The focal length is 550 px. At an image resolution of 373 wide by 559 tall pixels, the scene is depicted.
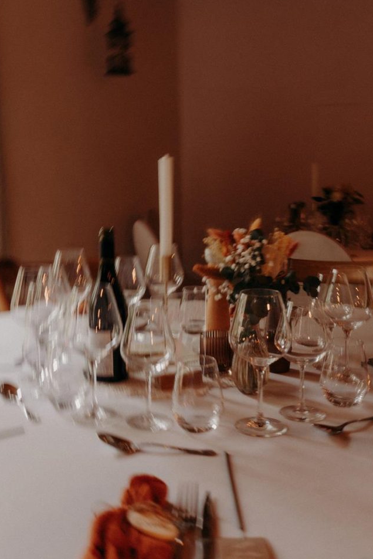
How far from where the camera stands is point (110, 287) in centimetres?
116

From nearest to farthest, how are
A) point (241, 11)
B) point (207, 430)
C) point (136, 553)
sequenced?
point (136, 553) → point (207, 430) → point (241, 11)

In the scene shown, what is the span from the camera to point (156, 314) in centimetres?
112

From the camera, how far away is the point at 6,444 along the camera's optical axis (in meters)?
0.93

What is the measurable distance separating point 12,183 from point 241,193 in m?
2.47

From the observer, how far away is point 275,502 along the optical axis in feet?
2.49

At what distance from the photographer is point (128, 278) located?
4.97ft

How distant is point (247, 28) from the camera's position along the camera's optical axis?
15.6ft

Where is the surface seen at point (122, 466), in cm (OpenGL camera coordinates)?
(-10, -29, -86)

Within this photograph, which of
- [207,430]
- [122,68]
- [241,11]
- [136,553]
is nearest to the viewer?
[136,553]

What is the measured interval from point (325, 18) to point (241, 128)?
1.10 meters

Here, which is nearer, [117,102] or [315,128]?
[117,102]

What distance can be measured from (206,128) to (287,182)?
865mm

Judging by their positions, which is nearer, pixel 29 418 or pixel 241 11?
pixel 29 418

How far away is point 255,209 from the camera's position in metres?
5.04

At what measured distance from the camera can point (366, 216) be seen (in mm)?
4438

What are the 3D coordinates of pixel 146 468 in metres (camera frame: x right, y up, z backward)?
(-0.06, -0.29, -0.85)

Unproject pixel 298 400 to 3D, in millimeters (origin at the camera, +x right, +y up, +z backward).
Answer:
(228, -247, -1130)

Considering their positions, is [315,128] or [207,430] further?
[315,128]

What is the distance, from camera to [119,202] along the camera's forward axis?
4086mm

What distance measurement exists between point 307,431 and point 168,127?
4.02 metres

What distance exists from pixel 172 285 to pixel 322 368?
648 mm

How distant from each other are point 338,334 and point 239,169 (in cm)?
363
